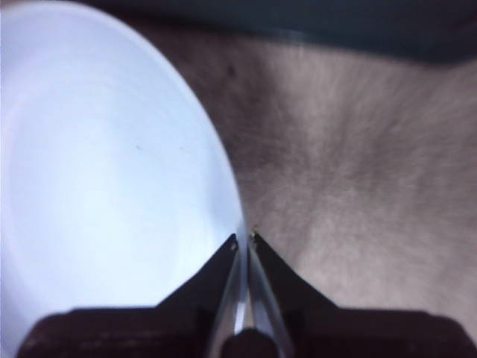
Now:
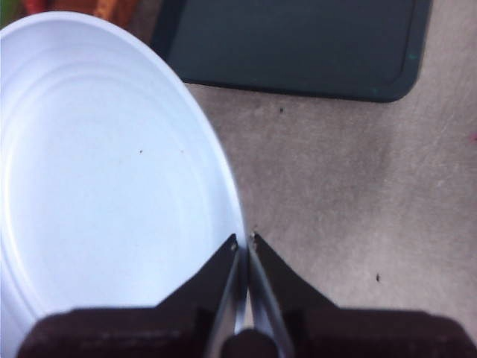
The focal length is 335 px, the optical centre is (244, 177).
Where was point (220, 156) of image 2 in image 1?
moved
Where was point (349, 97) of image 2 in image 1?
[369, 54]
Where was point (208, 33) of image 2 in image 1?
out of view
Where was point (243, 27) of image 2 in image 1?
out of view
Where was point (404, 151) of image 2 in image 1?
[467, 176]
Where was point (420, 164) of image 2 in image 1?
out of view
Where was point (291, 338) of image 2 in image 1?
on the gripper
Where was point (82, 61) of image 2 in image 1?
out of view
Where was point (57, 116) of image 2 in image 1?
out of view
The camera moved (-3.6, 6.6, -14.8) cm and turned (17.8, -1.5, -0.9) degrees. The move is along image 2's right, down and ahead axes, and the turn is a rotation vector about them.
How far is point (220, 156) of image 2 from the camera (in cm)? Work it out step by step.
Match in image 1: it moved, so can't triangulate
Depth ≈ 12.4 cm
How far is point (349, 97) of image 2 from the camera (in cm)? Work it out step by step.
Match in image 1: (369, 54)
Lens distortion: small
Corrected for the turn = (369, 54) rotated by (-17.8, 1.5, 0.9) degrees = (372, 164)
Parallax in y = 164 - 97 = 67 px
Pixels from centre = 164 - 177 = -13 px
Depth = (focal length · move down - pixels from centre · move ahead) / parallax = (335 · 6.6 - (-13) · (-14.8)) / 67 = (2211 - 192.4) / 67 = 2018.6 / 67 = 30.1 cm
